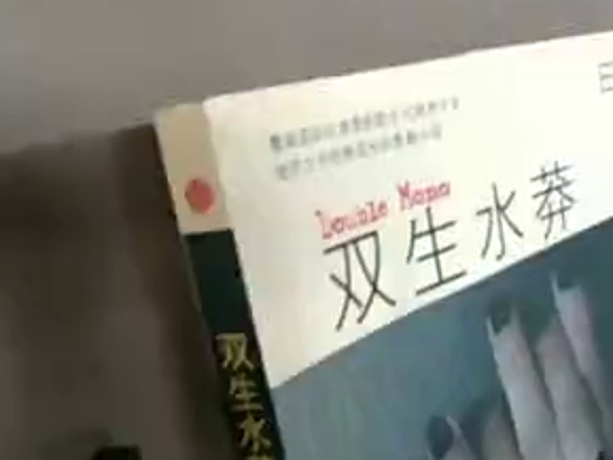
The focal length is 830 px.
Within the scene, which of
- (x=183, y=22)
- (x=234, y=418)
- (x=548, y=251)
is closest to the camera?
(x=234, y=418)

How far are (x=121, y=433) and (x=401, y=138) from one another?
83 millimetres

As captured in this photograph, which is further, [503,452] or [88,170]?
[503,452]

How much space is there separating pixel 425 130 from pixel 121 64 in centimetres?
6.2

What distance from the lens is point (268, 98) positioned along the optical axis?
144mm

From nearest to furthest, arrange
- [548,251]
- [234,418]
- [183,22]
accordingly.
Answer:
[234,418] → [183,22] → [548,251]

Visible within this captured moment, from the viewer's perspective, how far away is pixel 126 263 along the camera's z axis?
6.80 inches

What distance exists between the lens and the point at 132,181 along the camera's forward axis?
17.2 centimetres

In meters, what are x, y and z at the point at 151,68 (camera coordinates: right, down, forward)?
(-0.031, -0.033, 0.172)

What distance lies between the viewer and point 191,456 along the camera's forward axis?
7.20 inches

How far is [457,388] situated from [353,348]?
33 millimetres

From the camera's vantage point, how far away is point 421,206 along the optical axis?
0.557ft

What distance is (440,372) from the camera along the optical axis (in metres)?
0.173

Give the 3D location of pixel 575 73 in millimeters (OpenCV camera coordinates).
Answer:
(69, -40, 203)

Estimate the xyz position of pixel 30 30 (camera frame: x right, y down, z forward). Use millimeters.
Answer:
(-51, -37, 160)

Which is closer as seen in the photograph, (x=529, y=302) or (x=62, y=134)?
(x=62, y=134)

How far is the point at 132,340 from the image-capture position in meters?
0.174

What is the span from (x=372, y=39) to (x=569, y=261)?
0.246 ft

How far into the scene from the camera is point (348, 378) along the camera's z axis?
156 mm

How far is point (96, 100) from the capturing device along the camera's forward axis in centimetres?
16.7

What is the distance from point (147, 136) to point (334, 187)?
0.043 meters

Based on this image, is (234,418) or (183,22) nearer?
(234,418)

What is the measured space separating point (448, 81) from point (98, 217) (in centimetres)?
7.7
